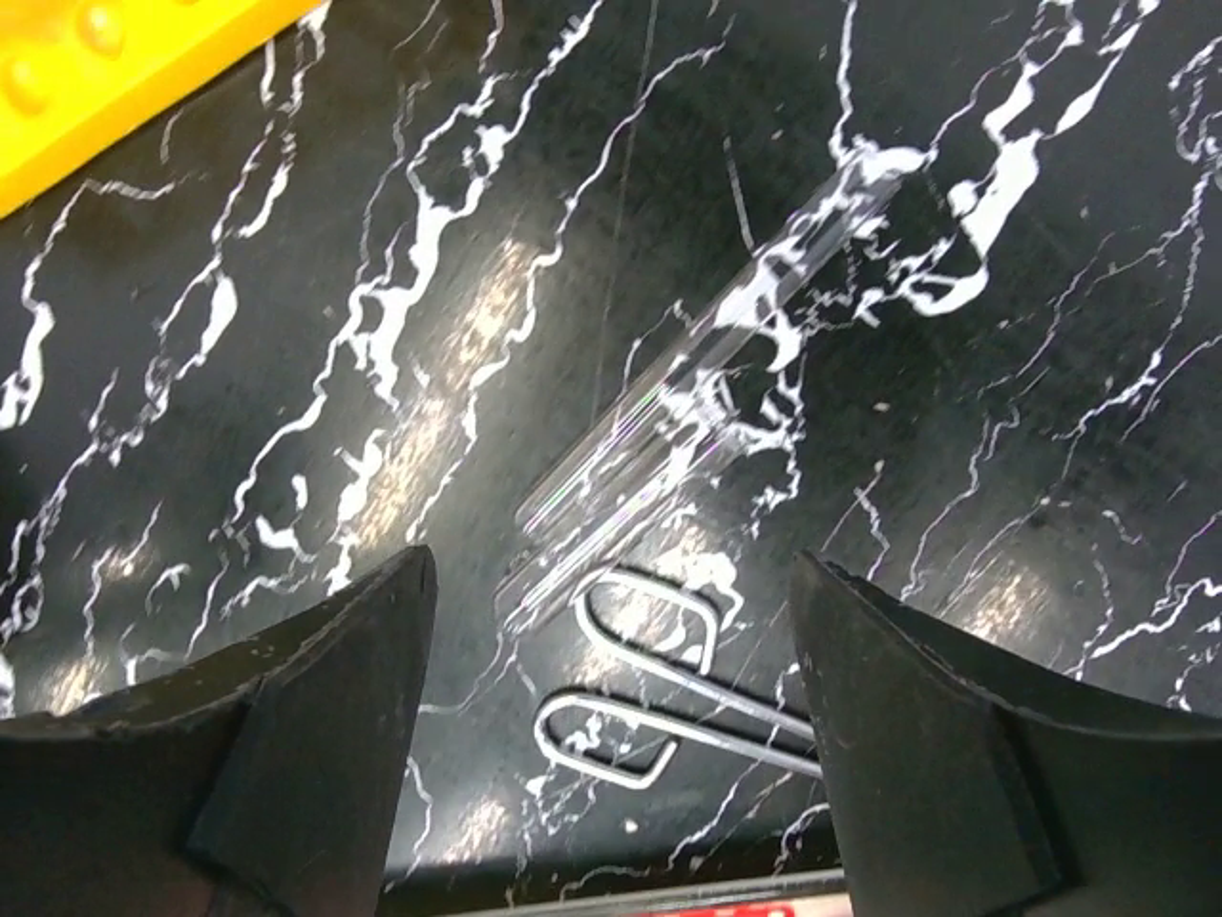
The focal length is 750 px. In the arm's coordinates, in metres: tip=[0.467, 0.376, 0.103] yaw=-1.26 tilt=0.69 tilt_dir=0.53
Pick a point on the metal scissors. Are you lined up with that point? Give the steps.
Metal scissors: pixel (638, 658)
Going straight down, the gripper lands at: (662, 473)
Offset right in the picture ≈ -0.007 m
Offset up in the picture ≈ -0.062 m
Picture right, in the arm's axes = (cos(yaw), sin(yaw)) = (cos(-1.26), sin(-1.26)) = (0.306, -0.952)
Picture up, in the arm's axes = (-sin(yaw), cos(yaw)) = (0.952, 0.306)
Move = offset right · picture right + offset up · picture up = -0.007 · (0.306, -0.952) + (-0.062) · (0.952, 0.306) = (-0.061, -0.012) m
Target = tip + move = (0.467, 0.376) + (-0.061, -0.012) = (0.406, 0.364) m
Length of the move = √((-0.061)² + (-0.012)²) = 0.062 m
Lined up (within 0.02 m)? 0.062 ≥ 0.02, so no
